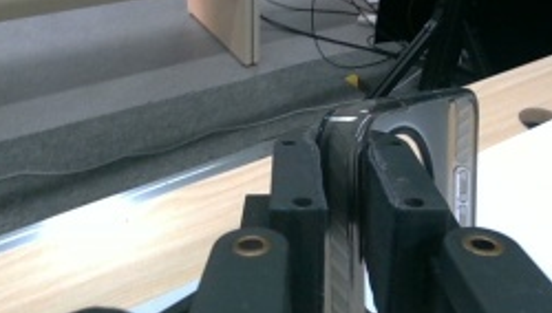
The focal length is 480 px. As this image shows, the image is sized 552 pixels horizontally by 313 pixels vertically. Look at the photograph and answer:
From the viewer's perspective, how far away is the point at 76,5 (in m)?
1.41

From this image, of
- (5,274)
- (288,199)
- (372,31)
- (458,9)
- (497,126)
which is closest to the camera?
(288,199)

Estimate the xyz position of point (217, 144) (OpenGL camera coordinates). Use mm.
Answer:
(-176, 38, -1472)

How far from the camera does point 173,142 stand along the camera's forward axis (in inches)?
58.20

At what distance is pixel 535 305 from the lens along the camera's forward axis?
0.187 feet

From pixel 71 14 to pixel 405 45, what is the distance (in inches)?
57.81

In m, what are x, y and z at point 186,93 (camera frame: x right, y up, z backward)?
(-0.308, 0.219, -1.673)

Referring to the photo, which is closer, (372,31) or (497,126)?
(497,126)

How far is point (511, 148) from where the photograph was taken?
0.39 meters

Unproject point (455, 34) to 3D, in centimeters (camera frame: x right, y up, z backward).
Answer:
(55.9, 38.0, -144.5)

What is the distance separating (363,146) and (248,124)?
145.6 centimetres

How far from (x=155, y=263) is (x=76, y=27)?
198.2 centimetres

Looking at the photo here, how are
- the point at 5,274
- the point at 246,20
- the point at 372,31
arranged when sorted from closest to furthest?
the point at 5,274
the point at 246,20
the point at 372,31

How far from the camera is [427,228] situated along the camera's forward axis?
7.6 centimetres

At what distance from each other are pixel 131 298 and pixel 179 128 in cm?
125.0

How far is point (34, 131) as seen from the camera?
59.30 inches

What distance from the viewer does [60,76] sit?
1.75 metres

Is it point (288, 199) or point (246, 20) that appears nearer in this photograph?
point (288, 199)

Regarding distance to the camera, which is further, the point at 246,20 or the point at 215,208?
the point at 246,20

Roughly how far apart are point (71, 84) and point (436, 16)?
49.54 inches

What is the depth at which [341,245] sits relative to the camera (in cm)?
10.1

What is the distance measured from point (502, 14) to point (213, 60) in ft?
3.39

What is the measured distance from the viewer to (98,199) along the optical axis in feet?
4.25
